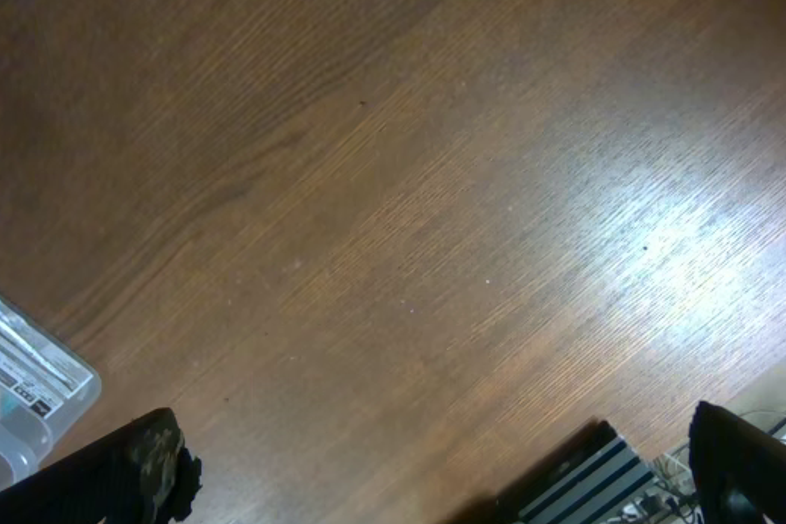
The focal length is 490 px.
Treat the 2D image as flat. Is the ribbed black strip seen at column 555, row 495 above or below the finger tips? below
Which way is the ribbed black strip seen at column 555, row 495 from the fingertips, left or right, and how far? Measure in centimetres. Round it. 11cm right
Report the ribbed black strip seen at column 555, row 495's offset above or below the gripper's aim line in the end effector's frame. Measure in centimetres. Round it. 27cm down
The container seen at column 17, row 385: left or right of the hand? left
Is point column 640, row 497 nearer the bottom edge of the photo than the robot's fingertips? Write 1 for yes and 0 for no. 1
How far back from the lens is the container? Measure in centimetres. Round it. 29cm
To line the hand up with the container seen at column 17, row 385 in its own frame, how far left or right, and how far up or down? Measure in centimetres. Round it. 24cm left, 12cm down
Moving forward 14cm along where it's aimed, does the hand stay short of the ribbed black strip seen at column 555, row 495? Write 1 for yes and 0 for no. 1
